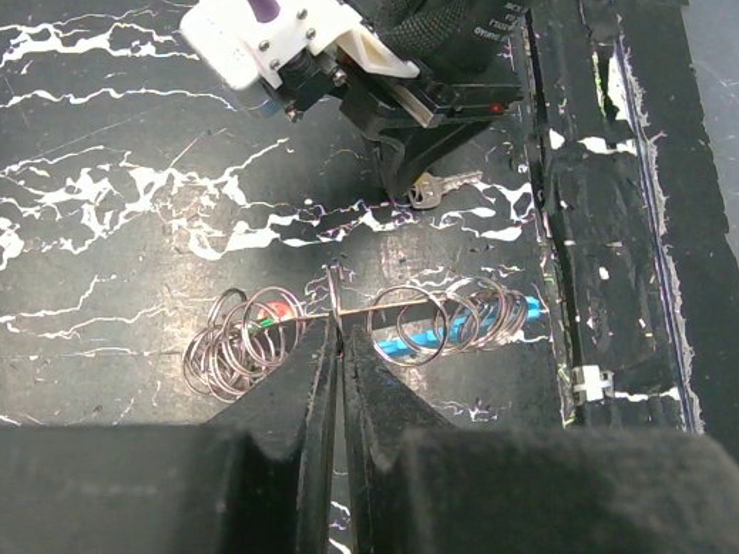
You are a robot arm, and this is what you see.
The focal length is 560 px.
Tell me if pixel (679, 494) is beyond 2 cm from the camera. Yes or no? Yes.
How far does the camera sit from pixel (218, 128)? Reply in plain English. Maybe 33.6 cm.
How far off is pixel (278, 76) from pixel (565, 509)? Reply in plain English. roughly 16.8 cm
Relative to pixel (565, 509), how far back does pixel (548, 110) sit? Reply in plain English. I'd say 35.0 cm.
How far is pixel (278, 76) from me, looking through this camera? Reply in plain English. Looks like 17.5 cm.
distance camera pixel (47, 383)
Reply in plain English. The depth is 28.8 cm.
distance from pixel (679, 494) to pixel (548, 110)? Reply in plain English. Just about 38.6 cm.
